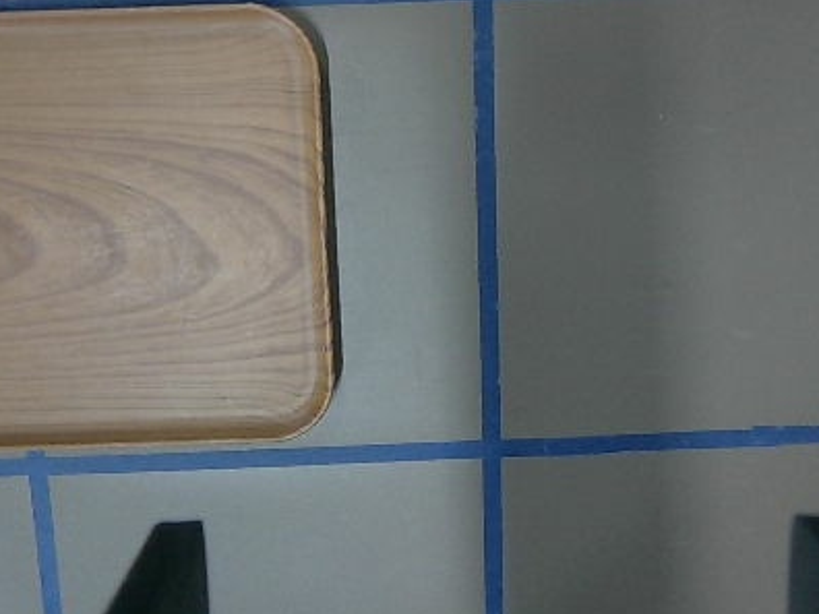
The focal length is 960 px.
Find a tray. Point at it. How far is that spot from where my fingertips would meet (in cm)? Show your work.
Where the fingertips would meet: pixel (491, 541), depth ≈ 16.0 cm
Tray: pixel (42, 226), depth ≈ 48.7 cm
Ahead = object depth − fingertip depth = 48.7 − 16.0 = 32.7 cm
Right of the fingertips ≈ -20.3 cm
Down from the fingertips ≈ -4.3 cm
Total distance = √(ahead² + right² + down²) = √(32.7² + (-20.3)² + (-4.3)²) = 38.7 cm
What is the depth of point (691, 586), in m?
0.53
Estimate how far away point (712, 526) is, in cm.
52.2
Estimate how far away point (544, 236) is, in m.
0.49
